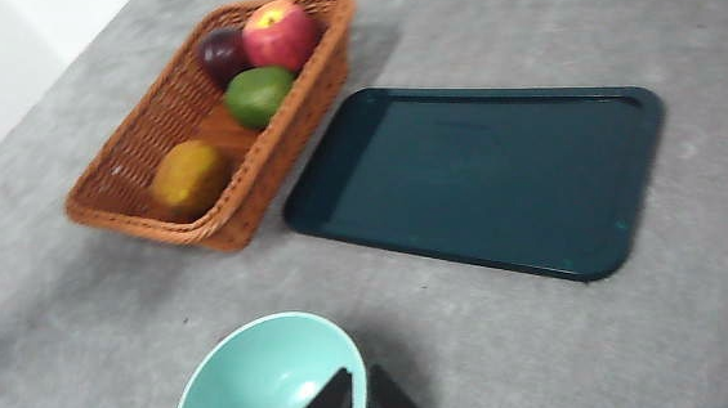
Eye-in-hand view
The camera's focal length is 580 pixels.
Operator: Is there more horizontal room between the plate at (483, 179) and the left edge of the photo than between it and the right edge?
1) no
2) yes
Robot: 2) yes
Operator: Which way should the wrist camera pan, right or left, to push the plate at (483, 179) out of the image soonest?
1) left
2) right
Robot: 1) left
